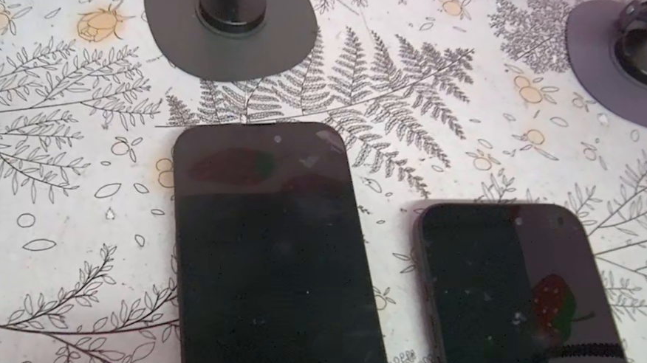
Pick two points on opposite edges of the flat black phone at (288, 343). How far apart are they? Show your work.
Real span ≈ 7.1 cm
Opposite edges: (181, 359), (381, 331)
Span in pixels = √((381 − 181)² + (359 − 331)²) = 202 px
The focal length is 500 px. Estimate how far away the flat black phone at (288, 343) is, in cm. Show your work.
Distance = focal length × real span ÷ span in pixels = 500 × 7.1 ÷ 202 = 17.6 cm
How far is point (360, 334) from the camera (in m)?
0.178
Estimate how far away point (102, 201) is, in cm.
19.7
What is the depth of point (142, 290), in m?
0.185
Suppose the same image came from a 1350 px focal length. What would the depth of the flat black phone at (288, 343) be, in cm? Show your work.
Distance = focal length × real span ÷ span in pixels = 1350 × 7.1 ÷ 202 = 47.5 cm
